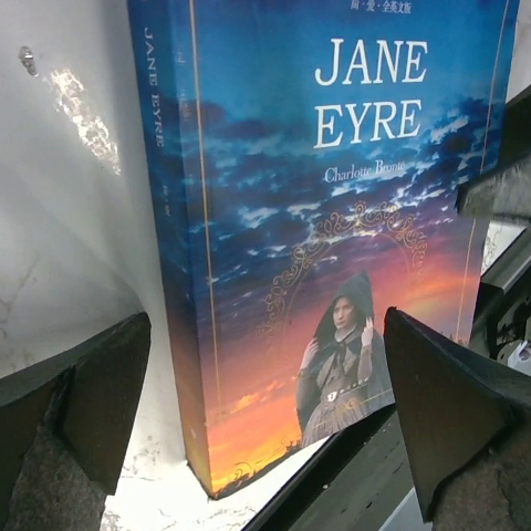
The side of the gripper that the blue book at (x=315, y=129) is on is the right.
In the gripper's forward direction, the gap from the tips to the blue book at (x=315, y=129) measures 4.0 cm.
